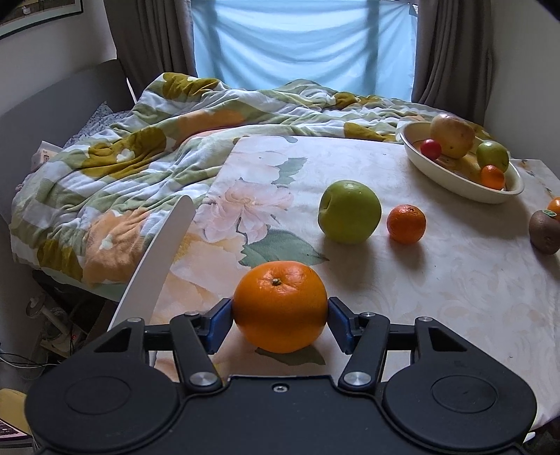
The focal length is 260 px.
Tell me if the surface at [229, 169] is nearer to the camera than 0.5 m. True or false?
true
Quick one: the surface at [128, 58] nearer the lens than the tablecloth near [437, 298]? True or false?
false
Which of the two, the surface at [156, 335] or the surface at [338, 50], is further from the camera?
surface at [338, 50]
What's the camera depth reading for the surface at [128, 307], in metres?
0.139
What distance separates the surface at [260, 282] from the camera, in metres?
0.130
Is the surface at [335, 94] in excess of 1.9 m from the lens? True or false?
false
